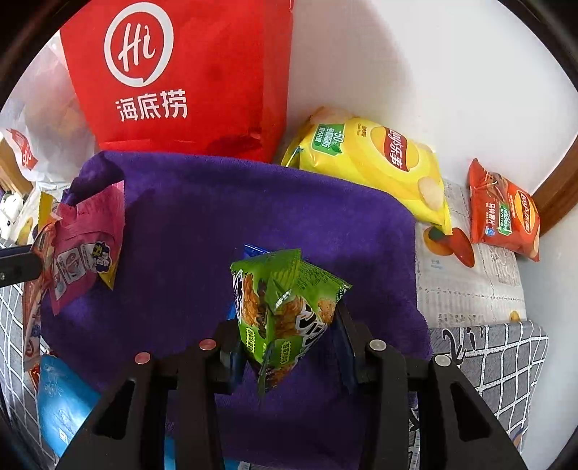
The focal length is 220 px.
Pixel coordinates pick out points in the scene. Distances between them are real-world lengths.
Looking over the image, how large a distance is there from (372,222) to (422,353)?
0.107 meters

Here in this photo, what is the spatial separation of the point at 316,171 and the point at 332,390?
17.2 centimetres

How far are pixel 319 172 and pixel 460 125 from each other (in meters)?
0.211

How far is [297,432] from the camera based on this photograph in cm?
10.3

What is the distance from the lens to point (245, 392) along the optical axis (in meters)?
0.121

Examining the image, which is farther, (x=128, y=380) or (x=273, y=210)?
(x=273, y=210)

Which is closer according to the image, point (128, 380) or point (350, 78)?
point (128, 380)

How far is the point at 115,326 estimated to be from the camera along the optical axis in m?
0.128

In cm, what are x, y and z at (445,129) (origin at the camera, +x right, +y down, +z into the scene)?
(19.6, -14.9, 20.8)

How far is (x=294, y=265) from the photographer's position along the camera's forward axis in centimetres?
8.6

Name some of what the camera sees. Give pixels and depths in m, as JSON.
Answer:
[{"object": "purple towel", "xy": [252, 202], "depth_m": 0.188}, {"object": "green snack bag", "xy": [285, 310], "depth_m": 0.069}]

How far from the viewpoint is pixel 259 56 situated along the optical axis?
103 mm

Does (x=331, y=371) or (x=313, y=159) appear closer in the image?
(x=331, y=371)

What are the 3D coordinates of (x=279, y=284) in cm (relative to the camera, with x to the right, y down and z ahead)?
(-0.5, 1.3, 7.2)

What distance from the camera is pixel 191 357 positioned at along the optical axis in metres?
0.067

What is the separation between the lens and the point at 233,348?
7.5 cm

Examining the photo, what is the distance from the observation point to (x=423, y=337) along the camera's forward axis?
0.365 feet

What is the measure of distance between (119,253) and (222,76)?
0.161 m
